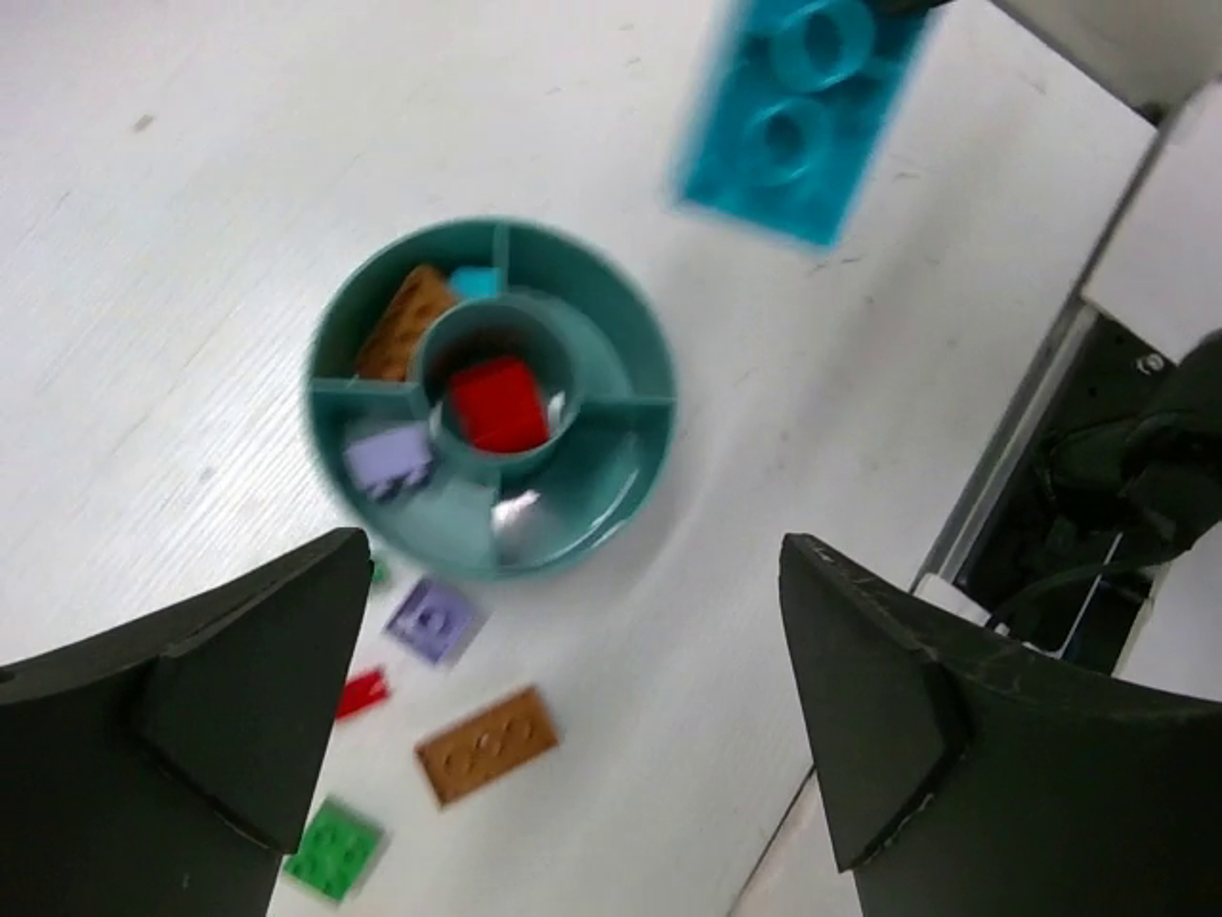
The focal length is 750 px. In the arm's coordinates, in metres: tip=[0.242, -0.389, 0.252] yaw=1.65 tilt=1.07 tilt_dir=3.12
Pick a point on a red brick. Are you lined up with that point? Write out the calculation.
Red brick: pixel (499, 402)
Going straight down, the gripper lands at: (503, 580)
Error right in the image ≈ -0.007 m
Error up in the image ≈ 0.071 m
Image right, in the arm's axes = (cos(yaw), sin(yaw)) = (cos(1.65), sin(1.65)) = (-0.079, 0.997)
Image up, in the arm's axes = (-sin(yaw), cos(yaw)) = (-0.997, -0.079)
Move = error right × image right + error up × image up = -0.007 × (-0.079, 0.997) + 0.071 × (-0.997, -0.079) = (-0.070, -0.013) m
New position = tip + move = (0.242, -0.389) + (-0.070, -0.013) = (0.172, -0.402) m
Length of the move = √((-0.070)² + (-0.013)²) = 0.071 m
Lined up (within 0.02 m)? 0.071 ≥ 0.02, so no
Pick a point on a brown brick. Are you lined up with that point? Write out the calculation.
Brown brick: pixel (405, 321)
Going straight down, the gripper lands at: (503, 580)
Error right in the image ≈ -0.049 m
Error up in the image ≈ 0.111 m
Image right, in the arm's axes = (cos(yaw), sin(yaw)) = (cos(1.65), sin(1.65)) = (-0.079, 0.997)
Image up, in the arm's axes = (-sin(yaw), cos(yaw)) = (-0.997, -0.079)
Move = error right × image right + error up × image up = -0.049 × (-0.079, 0.997) + 0.111 × (-0.997, -0.079) = (-0.107, -0.058) m
New position = tip + move = (0.242, -0.389) + (-0.107, -0.058) = (0.135, -0.447) m
Length of the move = √((-0.107)² + (-0.058)²) = 0.122 m
Lined up (within 0.02 m)? 0.122 ≥ 0.02, so no
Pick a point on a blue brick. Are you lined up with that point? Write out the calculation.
Blue brick: pixel (799, 111)
Going straight down, the gripper lands at: (503, 580)
Error right in the image ≈ 0.033 m
Error up in the image ≈ 0.071 m
Image right, in the arm's axes = (cos(yaw), sin(yaw)) = (cos(1.65), sin(1.65)) = (-0.079, 0.997)
Image up, in the arm's axes = (-sin(yaw), cos(yaw)) = (-0.997, -0.079)
Move = error right × image right + error up × image up = 0.033 × (-0.079, 0.997) + 0.071 × (-0.997, -0.079) = (-0.073, 0.027) m
New position = tip + move = (0.242, -0.389) + (-0.073, 0.027) = (0.169, -0.362) m
Length of the move = √((-0.073)² + 0.027²) = 0.078 m
Lined up (within 0.02 m)? 0.078 ≥ 0.02, so no
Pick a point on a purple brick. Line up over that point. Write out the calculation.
Purple brick: pixel (392, 459)
Going straight down, the gripper lands at: (503, 580)
Error right in the image ≈ -0.052 m
Error up in the image ≈ 0.049 m
Image right, in the arm's axes = (cos(yaw), sin(yaw)) = (cos(1.65), sin(1.65)) = (-0.079, 0.997)
Image up, in the arm's axes = (-sin(yaw), cos(yaw)) = (-0.997, -0.079)
Move = error right × image right + error up × image up = -0.052 × (-0.079, 0.997) + 0.049 × (-0.997, -0.079) = (-0.045, -0.056) m
New position = tip + move = (0.242, -0.389) + (-0.045, -0.056) = (0.197, -0.445) m
Length of the move = √((-0.045)² + (-0.056)²) = 0.072 m
Lined up to begin with (within 0.02 m)? 0.072 ≥ 0.02, so no
